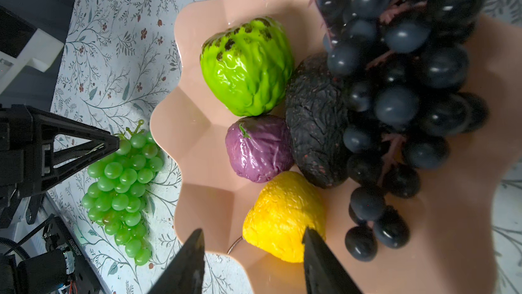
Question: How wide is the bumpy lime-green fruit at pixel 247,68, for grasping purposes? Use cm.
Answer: 6.7 cm

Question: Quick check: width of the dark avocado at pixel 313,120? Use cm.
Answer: 4.1 cm

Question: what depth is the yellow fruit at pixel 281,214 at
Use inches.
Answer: 5.2 in

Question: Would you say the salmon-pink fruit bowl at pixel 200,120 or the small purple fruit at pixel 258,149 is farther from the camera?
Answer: The salmon-pink fruit bowl

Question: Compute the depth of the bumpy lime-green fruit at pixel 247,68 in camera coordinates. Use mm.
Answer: 142 mm

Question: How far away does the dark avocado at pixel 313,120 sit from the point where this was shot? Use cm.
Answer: 13.8 cm

